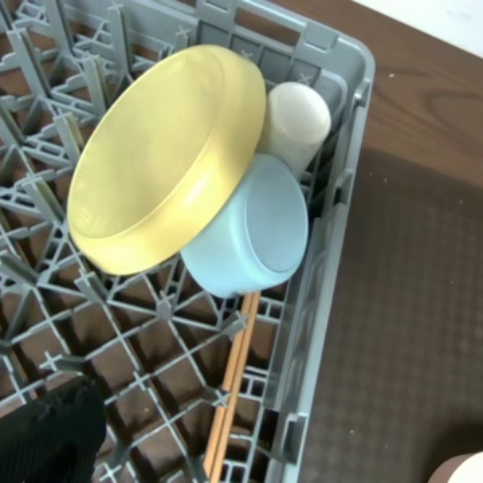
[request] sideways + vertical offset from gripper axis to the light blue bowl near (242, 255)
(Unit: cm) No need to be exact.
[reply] 4 centimetres left; 7 centimetres down
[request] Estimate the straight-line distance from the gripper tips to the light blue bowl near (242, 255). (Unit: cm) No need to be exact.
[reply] 21 centimetres
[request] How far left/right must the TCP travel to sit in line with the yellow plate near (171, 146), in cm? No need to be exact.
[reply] 8 centimetres left
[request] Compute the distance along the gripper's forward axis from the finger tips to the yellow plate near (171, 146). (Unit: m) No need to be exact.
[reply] 0.20 metres
